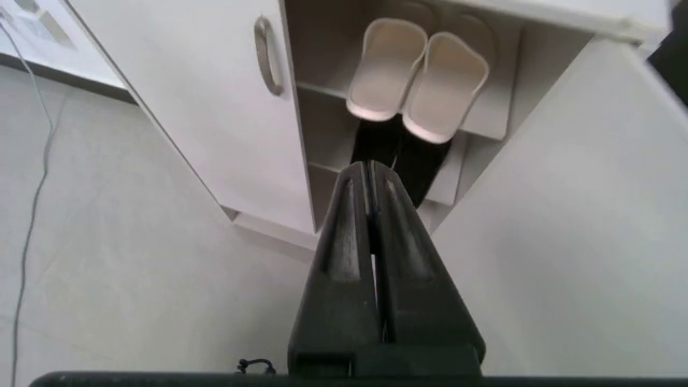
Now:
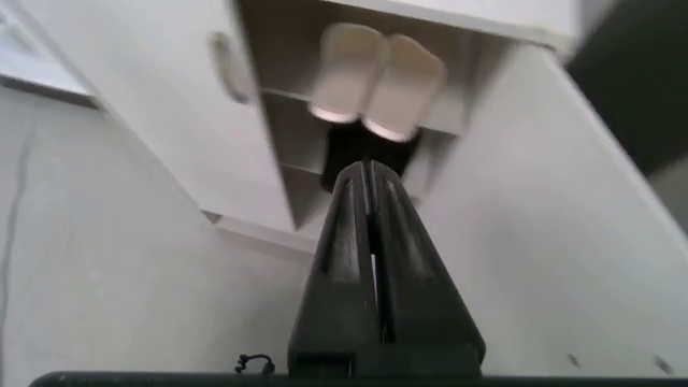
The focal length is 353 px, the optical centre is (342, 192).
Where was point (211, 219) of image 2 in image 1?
[229, 216]
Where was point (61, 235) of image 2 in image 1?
[81, 225]
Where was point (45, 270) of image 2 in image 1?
[64, 258]
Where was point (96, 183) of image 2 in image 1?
[118, 174]
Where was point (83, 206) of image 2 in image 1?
[104, 197]
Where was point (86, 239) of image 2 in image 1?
[105, 229]
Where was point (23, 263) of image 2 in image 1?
[43, 250]
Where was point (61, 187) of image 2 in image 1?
[84, 177]
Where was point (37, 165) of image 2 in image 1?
[62, 153]
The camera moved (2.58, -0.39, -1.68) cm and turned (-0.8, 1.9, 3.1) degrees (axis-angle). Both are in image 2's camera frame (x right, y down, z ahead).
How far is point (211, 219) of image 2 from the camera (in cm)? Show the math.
Match in image 1: (229, 216)
Lens distortion: small
Corrected for the turn = (229, 216) rotated by (0.8, -1.9, -3.1) degrees = (217, 218)
Parallax in x = 217 - 211 = 6 px, too small to triangulate
Depth by eye ~ 104.8 cm
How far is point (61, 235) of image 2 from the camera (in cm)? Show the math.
Match in image 1: (81, 225)
Lens distortion: small
Corrected for the turn = (81, 225) rotated by (0.8, -1.9, -3.1) degrees = (65, 236)
Parallax in x = 65 - 61 = 4 px, too small to triangulate
Depth by eye ~ 105.3 cm
